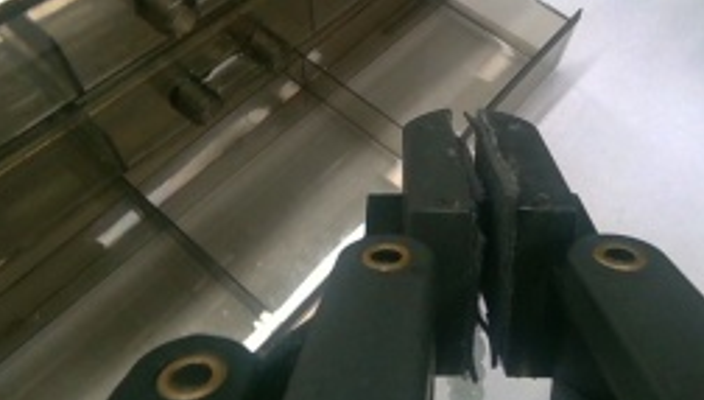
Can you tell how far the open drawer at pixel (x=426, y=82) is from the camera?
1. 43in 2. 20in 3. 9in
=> 3.
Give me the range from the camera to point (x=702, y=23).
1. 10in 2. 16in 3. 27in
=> 1.
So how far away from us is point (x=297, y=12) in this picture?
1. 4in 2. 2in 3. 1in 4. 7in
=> 4.
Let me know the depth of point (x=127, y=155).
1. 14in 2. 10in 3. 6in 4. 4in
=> 3.
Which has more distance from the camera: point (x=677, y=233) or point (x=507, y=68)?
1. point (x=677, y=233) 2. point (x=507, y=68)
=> 2.
